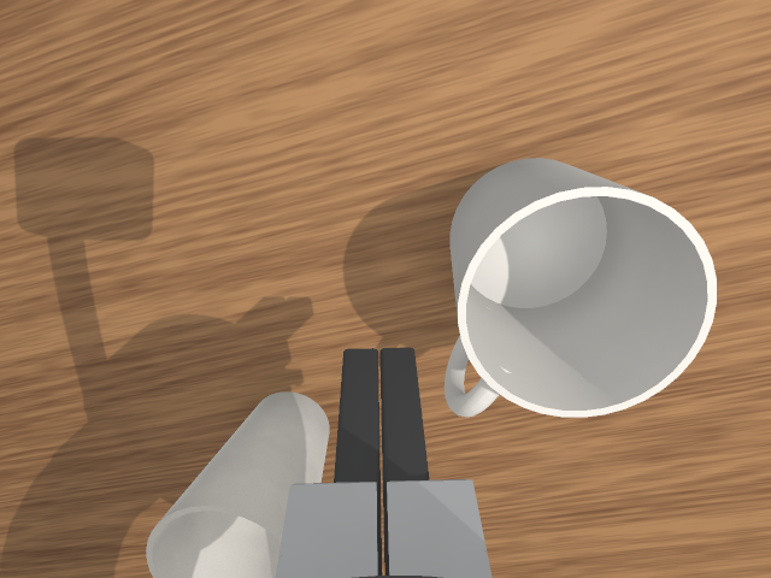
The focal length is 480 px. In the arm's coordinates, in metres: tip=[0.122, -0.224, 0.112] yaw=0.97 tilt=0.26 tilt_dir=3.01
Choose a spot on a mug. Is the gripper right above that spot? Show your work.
Mug: pixel (572, 292)
Spot straight below the gripper: (400, 268)
Error right in the picture ≈ 0.099 m
Error up in the picture ≈ -0.011 m
Picture right, in the arm's axes = (cos(yaw), sin(yaw)) = (cos(0.97), sin(0.97)) = (0.565, 0.825)
Picture up, in the arm's axes = (-sin(yaw), cos(yaw)) = (-0.825, 0.565)
Move = error right · picture right + error up · picture up = 0.099 · (0.565, 0.825) + (-0.011) · (-0.825, 0.565) = (0.065, 0.075) m
New position = tip + move = (0.122, -0.224) + (0.065, 0.075) = (0.187, -0.149) m
Length of the move = √(0.065² + 0.075²) = 0.099 m
Lined up (within 0.02 m)? 0.099 ≥ 0.02, so no
